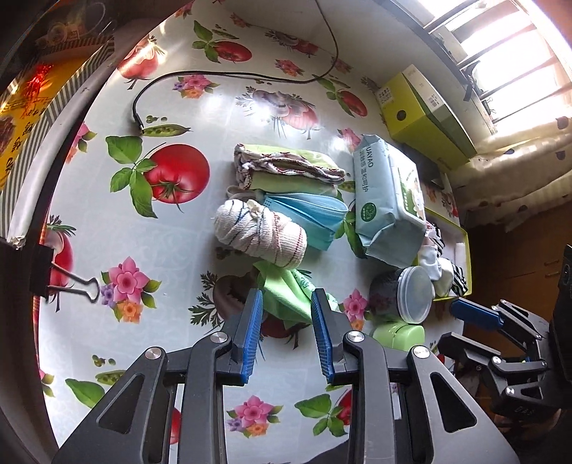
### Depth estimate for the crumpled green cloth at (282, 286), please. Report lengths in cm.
19.4

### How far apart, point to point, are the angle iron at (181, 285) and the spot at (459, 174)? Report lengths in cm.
no angle iron in view

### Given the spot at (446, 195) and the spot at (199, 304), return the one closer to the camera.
spot at (199, 304)

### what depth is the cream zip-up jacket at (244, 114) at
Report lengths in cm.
no cream zip-up jacket visible

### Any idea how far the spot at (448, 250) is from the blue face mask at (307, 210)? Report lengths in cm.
38.3

